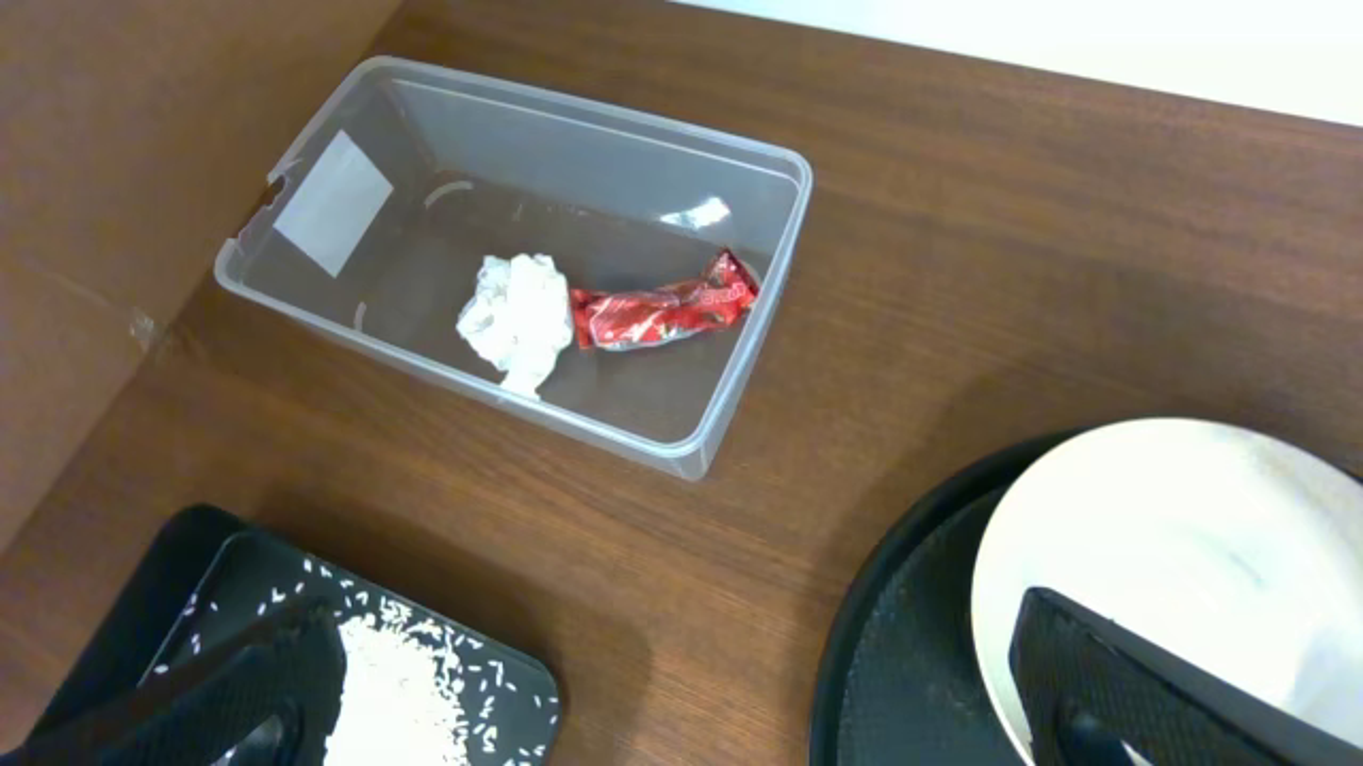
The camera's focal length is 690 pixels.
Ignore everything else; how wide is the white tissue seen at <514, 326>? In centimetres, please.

Close to 7.2 centimetres.

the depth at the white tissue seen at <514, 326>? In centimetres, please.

Depth: 44.4 centimetres.

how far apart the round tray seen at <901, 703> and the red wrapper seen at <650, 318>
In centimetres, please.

Around 25.6 centimetres.

